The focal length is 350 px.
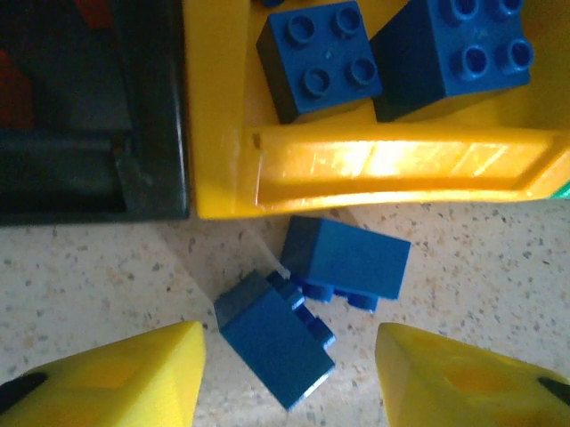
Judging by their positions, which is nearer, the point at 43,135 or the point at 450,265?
the point at 43,135

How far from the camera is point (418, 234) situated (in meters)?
0.144

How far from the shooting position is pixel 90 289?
0.371ft

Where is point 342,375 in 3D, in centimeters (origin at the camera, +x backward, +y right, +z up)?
(-13.6, 2.3, -6.4)

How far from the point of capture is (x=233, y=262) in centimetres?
12.5

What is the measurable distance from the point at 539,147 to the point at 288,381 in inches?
3.95

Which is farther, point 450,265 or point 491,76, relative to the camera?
point 450,265

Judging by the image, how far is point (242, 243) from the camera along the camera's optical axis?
0.126m

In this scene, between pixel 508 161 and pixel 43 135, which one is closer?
pixel 43 135

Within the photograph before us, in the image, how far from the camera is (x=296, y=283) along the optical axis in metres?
0.108

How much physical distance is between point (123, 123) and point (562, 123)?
13.7 centimetres

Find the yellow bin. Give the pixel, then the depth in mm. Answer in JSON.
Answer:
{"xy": [392, 169], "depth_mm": 96}

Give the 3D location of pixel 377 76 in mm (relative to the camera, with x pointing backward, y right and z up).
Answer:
(-113, 30, 45)

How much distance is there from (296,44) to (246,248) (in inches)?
2.74

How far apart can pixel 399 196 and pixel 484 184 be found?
3.0 cm

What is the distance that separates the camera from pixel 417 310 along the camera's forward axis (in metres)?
0.144

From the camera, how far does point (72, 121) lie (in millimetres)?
109

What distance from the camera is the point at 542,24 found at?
0.109 meters
